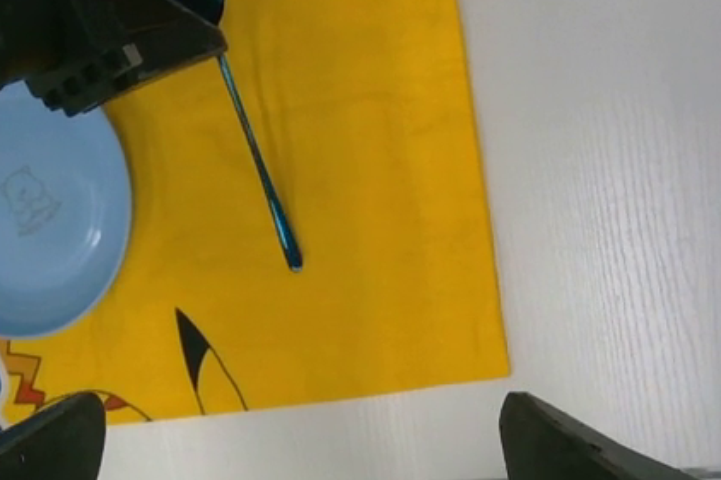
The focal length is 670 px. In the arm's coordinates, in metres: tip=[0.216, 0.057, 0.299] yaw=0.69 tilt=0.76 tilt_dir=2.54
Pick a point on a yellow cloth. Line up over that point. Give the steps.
Yellow cloth: pixel (340, 24)
Going straight down, the gripper lands at: (418, 277)
Error right in the picture ≈ -0.051 m
Error up in the picture ≈ 0.155 m
Picture right, in the arm's axes = (cos(yaw), sin(yaw)) = (cos(0.69), sin(0.69)) = (0.771, 0.637)
Picture up, in the arm's axes = (-sin(yaw), cos(yaw)) = (-0.637, 0.771)
Move = error right · picture right + error up · picture up = -0.051 · (0.771, 0.637) + 0.155 · (-0.637, 0.771) = (-0.138, 0.087) m
Goal = tip + move = (0.216, 0.057) + (-0.138, 0.087) = (0.078, 0.144) m
Length of the move = √((-0.138)² + 0.087²) = 0.163 m
Already lined up (within 0.02 m)? 0.163 ≥ 0.02, so no
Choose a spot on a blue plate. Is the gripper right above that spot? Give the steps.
Blue plate: pixel (11, 204)
Going straight down, the gripper lands at: (418, 277)
Error right in the picture ≈ -0.294 m
Error up in the picture ≈ 0.044 m
Picture right, in the arm's axes = (cos(yaw), sin(yaw)) = (cos(0.69), sin(0.69)) = (0.771, 0.637)
Picture up, in the arm's axes = (-sin(yaw), cos(yaw)) = (-0.637, 0.771)
Move = error right · picture right + error up · picture up = -0.294 · (0.771, 0.637) + 0.044 · (-0.637, 0.771) = (-0.255, -0.153) m
Goal = tip + move = (0.216, 0.057) + (-0.255, -0.153) = (-0.039, -0.096) m
Length of the move = √((-0.255)² + (-0.153)²) = 0.297 m
Lined up (within 0.02 m)? 0.297 ≥ 0.02, so no
